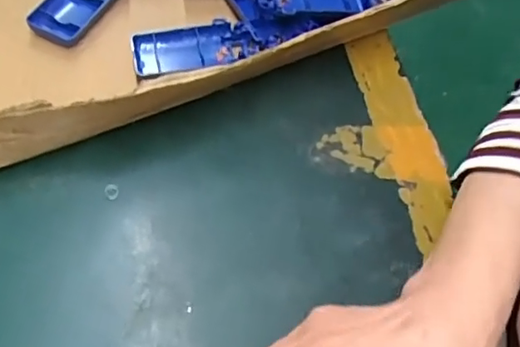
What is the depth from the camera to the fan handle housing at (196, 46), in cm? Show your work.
Edges: (133, 59), (256, 37)
True span across the line of sight ≈ 9.7 cm
Span in pixels = √((256 - 133)² + (59 - 37)²) = 125 px
Focal length ≈ 550 px
Depth = focal length × true span / span in pixels = 550 × 9.7 / 125 = 42.7 cm
